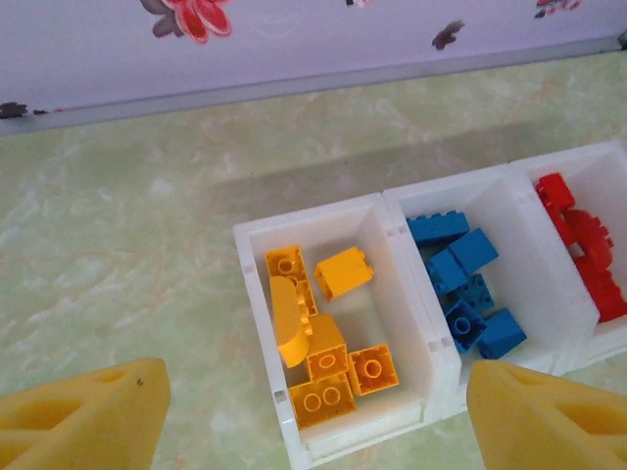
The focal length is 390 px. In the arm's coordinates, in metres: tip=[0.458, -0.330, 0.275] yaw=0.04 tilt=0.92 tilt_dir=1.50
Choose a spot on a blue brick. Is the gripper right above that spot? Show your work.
Blue brick: at (473, 250)
Spot straight below the gripper: (281, 380)
Offset right in the picture ≈ 0.171 m
Offset up in the picture ≈ 0.116 m
Picture right, in the arm's axes = (cos(yaw), sin(yaw)) = (cos(0.04), sin(0.04)) = (0.999, 0.040)
Picture up, in the arm's axes = (-sin(yaw), cos(yaw)) = (-0.040, 0.999)
Move = offset right · picture right + offset up · picture up = 0.171 · (0.999, 0.040) + 0.116 · (-0.040, 0.999) = (0.166, 0.123) m
Goal = tip + move = (0.458, -0.330) + (0.166, 0.123) = (0.624, -0.207) m
Length of the move = √(0.166² + 0.123²) = 0.207 m
Lined up (within 0.02 m)? 0.207 ≥ 0.02, so no
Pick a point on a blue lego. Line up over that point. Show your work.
Blue lego: at (504, 335)
Spot straight below the gripper: (281, 380)
Offset right in the picture ≈ 0.199 m
Offset up in the picture ≈ 0.044 m
Picture right, in the arm's axes = (cos(yaw), sin(yaw)) = (cos(0.04), sin(0.04)) = (0.999, 0.040)
Picture up, in the arm's axes = (-sin(yaw), cos(yaw)) = (-0.040, 0.999)
Move = offset right · picture right + offset up · picture up = 0.199 · (0.999, 0.040) + 0.044 · (-0.040, 0.999) = (0.197, 0.052) m
Goal = tip + move = (0.458, -0.330) + (0.197, 0.052) = (0.655, -0.278) m
Length of the move = √(0.197² + 0.052²) = 0.204 m
Lined up already (within 0.02 m)? 0.204 ≥ 0.02, so no
